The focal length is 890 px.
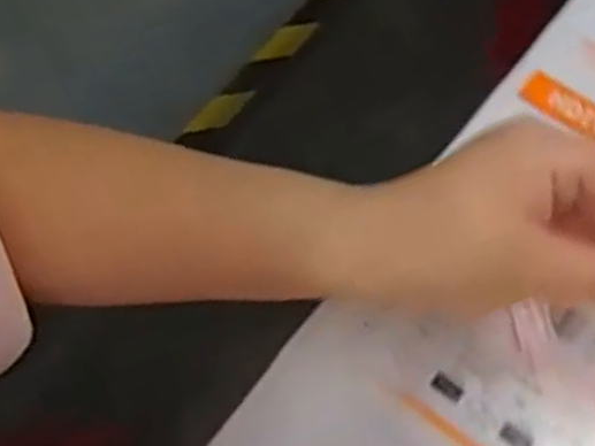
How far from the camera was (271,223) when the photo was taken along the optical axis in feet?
1.11

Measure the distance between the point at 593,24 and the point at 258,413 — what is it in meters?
0.25

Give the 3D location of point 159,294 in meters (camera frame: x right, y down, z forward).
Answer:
(-0.054, 0.029, 0.383)

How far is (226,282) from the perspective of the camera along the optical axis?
364 mm

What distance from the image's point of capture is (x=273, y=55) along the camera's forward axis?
4.389ft

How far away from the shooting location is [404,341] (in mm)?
400

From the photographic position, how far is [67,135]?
1.264 feet

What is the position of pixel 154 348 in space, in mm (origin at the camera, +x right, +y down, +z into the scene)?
(-159, 146, 1085)

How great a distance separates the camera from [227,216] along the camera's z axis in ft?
1.13

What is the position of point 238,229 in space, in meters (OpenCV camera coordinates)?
(-0.020, 0.002, 0.343)

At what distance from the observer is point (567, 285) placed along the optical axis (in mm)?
291

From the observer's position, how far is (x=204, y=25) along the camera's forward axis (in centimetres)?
178.3

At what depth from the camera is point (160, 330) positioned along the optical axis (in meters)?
1.09
